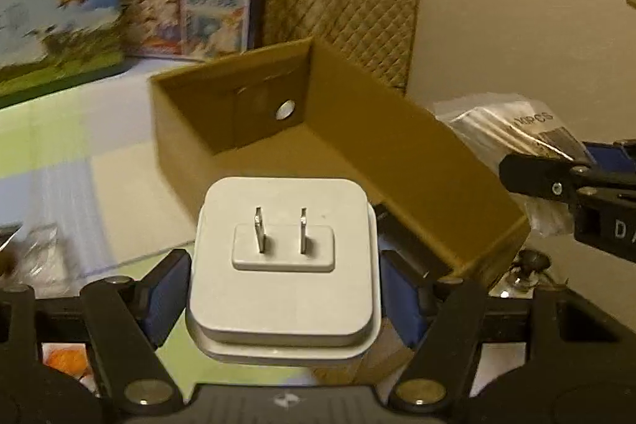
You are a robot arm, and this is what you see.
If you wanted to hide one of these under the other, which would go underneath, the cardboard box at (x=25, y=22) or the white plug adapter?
the white plug adapter
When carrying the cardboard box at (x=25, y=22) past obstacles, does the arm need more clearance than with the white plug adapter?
yes
